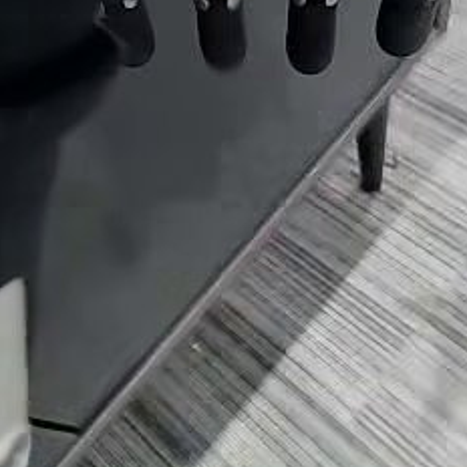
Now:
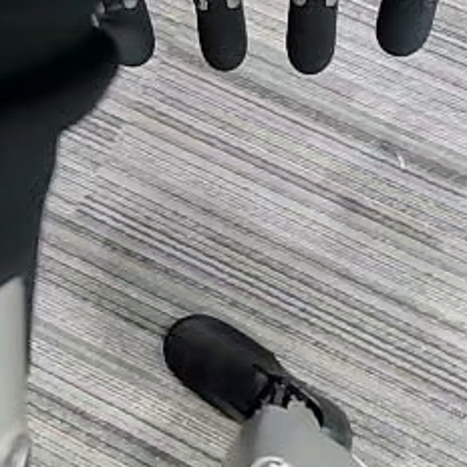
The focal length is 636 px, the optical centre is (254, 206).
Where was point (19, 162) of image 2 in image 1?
on the gripper
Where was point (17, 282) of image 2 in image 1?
on the gripper
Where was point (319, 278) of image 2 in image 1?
out of view
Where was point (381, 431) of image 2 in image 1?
out of view
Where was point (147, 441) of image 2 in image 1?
out of view
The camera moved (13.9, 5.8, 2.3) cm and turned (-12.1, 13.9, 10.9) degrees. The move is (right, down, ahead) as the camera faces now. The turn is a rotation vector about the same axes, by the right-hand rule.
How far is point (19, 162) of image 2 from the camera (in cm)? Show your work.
Same point in image 1: it moves with the camera, so can't triangulate
Depth by eye ≈ 6.7 cm
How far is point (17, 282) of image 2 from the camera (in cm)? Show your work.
Same point in image 1: it moves with the camera, so can't triangulate
Depth by eye ≈ 8.0 cm
